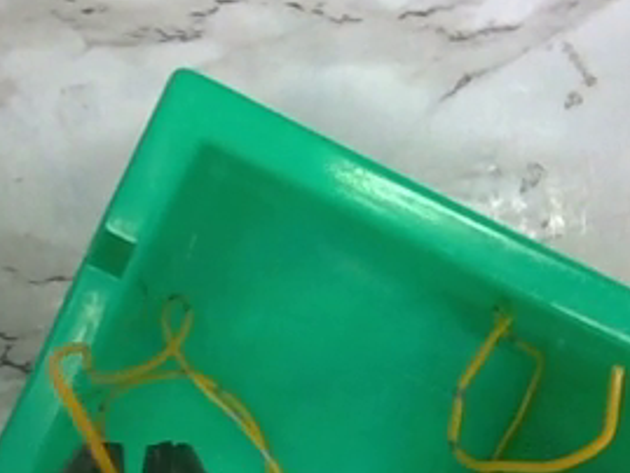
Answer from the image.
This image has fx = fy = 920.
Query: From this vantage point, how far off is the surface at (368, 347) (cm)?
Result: approx. 24.2 cm
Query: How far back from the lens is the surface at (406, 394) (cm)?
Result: approx. 24.3 cm
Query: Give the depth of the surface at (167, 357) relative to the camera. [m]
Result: approx. 0.236 m
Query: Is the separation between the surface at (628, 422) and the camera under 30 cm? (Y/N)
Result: Y
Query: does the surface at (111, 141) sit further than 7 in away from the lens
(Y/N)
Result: Y
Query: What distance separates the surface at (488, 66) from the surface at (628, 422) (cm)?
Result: approx. 10.0 cm
